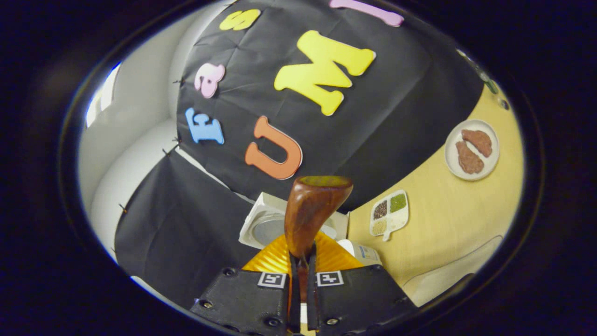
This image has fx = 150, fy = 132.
farther item, the point at (398, 128) vs the spoon at (315, 210):
the point at (398, 128)
farther item, the point at (388, 132) vs the point at (181, 226):
the point at (181, 226)
farther item, the point at (355, 129) vs the point at (322, 211):
the point at (355, 129)
straight-line distance the point at (270, 141) to the spoon at (315, 210):
620 millimetres
the point at (246, 66) z distance from camera:
461 millimetres
